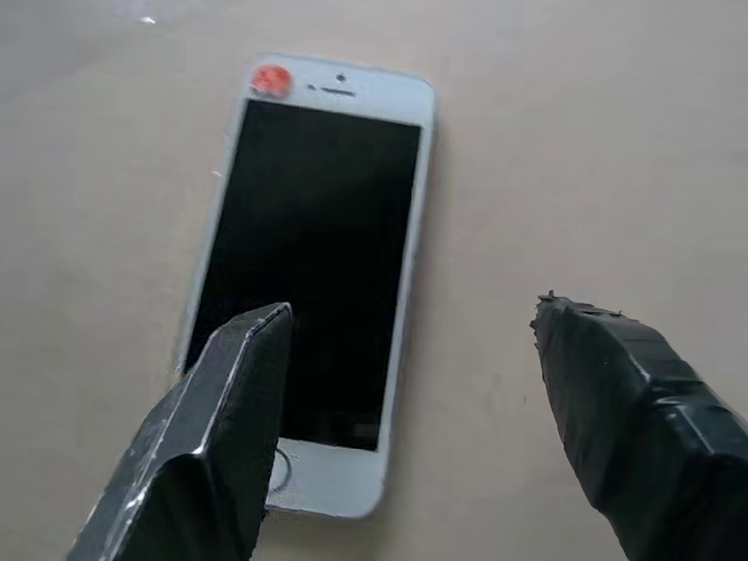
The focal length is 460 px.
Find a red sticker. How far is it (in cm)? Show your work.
Pixel: (271, 81)
Opposite edges: (254, 77), (290, 84)
Size in pixels = √((290 - 254)² + (84 - 77)²) = 37 px
Real size ≈ 1.1 cm
Distance from the camera = focal length × real size / size in pixels = 460 × 1.1 / 37 = 13.7 cm
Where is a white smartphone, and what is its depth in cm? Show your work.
Pixel: (316, 108)
Opposite edges: (199, 270), (408, 299)
Size in pixels = √((408 - 199)² + (299 - 270)²) = 211 px
Real size ≈ 5.4 cm
Distance from the camera = focal length × real size / size in pixels = 460 × 5.4 / 211 = 11.8 cm
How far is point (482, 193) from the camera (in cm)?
12.7
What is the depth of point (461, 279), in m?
0.121
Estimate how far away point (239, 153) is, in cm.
12.7
